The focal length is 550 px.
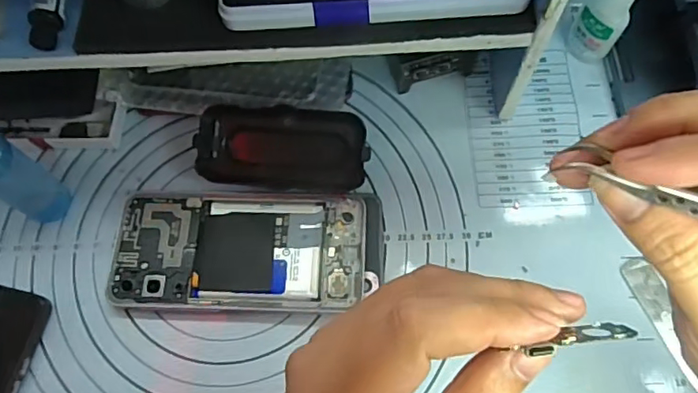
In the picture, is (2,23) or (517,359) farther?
(2,23)

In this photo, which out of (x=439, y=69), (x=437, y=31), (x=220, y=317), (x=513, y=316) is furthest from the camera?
(x=439, y=69)

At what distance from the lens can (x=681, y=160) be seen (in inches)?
6.58

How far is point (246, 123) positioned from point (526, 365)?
10.05 inches

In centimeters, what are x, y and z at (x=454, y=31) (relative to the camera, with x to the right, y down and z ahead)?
(5.8, -9.0, 30.2)

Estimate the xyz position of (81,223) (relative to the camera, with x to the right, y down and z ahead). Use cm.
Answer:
(-18.0, 1.8, 37.2)

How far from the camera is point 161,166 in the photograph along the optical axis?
385 mm

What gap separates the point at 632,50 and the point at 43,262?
1.396ft

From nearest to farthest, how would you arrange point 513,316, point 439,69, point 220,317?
point 513,316 → point 220,317 → point 439,69

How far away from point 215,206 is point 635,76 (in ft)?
0.984

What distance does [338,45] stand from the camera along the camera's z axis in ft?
1.011

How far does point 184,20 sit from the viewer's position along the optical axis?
0.316 meters

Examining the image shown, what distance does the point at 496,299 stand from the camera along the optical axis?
0.561 ft

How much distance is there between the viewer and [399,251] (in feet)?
1.170

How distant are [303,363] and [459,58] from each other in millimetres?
254

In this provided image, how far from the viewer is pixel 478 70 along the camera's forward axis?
0.399 metres

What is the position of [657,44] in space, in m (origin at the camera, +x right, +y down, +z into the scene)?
(0.214, -0.106, 0.385)

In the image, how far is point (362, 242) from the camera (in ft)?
1.147

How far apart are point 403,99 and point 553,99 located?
0.347ft

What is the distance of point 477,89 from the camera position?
39.4 centimetres

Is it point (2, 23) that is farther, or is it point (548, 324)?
point (2, 23)

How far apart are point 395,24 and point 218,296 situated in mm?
193
